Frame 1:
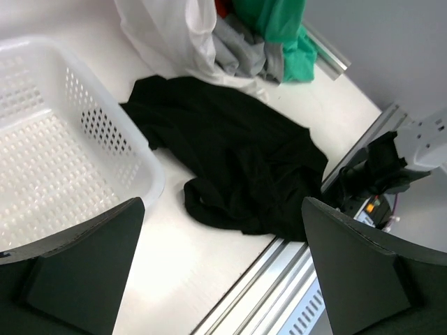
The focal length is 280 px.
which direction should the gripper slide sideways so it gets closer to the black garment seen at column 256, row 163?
Right
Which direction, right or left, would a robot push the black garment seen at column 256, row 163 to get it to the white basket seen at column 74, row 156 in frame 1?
Left
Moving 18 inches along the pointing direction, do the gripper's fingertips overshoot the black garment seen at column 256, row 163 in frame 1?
Yes
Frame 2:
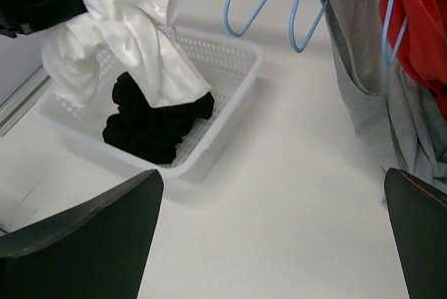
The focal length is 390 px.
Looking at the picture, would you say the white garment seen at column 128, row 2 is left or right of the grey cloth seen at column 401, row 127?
Left
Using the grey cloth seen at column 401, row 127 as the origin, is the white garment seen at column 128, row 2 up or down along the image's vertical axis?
Up
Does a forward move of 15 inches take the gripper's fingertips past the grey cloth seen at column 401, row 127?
Yes
